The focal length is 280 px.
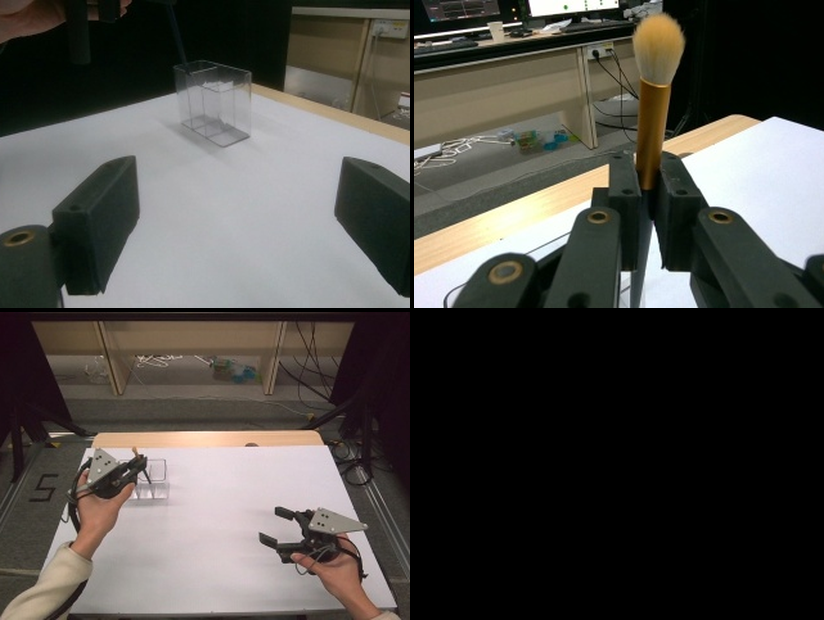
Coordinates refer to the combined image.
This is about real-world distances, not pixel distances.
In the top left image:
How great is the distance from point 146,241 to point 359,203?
0.220 m

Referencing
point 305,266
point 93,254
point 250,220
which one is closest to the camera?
point 93,254

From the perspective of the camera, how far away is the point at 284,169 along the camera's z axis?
355mm

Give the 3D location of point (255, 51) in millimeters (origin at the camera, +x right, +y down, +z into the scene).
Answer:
(226, -452, 1231)

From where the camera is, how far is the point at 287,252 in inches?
9.73

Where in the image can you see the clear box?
[217,104]

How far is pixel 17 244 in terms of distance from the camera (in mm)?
62

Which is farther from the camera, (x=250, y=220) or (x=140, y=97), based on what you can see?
(x=140, y=97)

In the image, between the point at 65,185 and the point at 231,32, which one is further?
the point at 231,32

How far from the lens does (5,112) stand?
103.1 cm

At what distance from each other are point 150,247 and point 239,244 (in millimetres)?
83

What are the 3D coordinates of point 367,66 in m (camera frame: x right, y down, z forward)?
(0.908, -0.491, 1.527)

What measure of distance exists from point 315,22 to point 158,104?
4.934 feet

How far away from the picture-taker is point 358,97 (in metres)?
1.632

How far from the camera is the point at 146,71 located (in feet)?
3.498

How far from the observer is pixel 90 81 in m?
1.019

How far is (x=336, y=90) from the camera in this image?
228.4 cm

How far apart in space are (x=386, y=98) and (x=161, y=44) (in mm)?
1556
